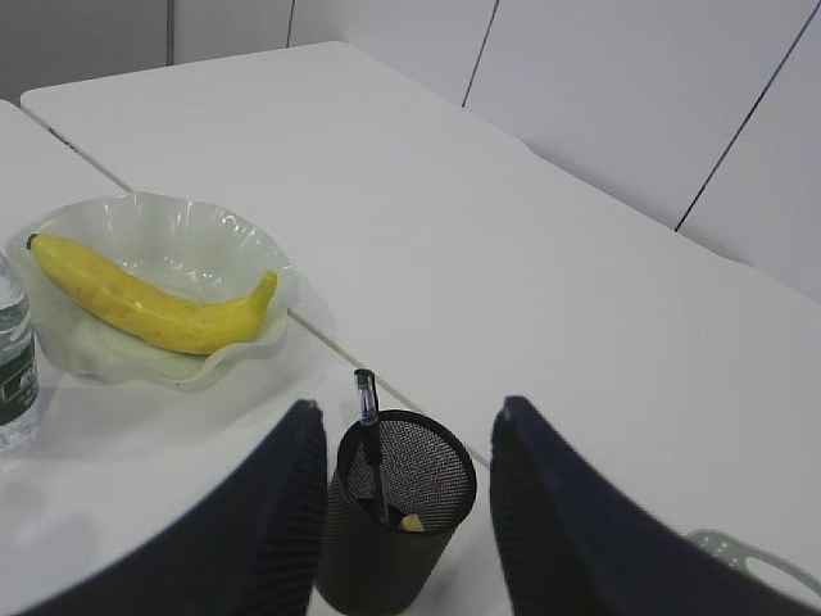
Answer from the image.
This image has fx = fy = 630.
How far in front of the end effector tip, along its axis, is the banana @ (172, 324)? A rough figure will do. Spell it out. thirty-four centimetres
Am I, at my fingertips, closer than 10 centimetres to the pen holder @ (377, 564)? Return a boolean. false
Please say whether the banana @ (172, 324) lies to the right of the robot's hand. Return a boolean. false
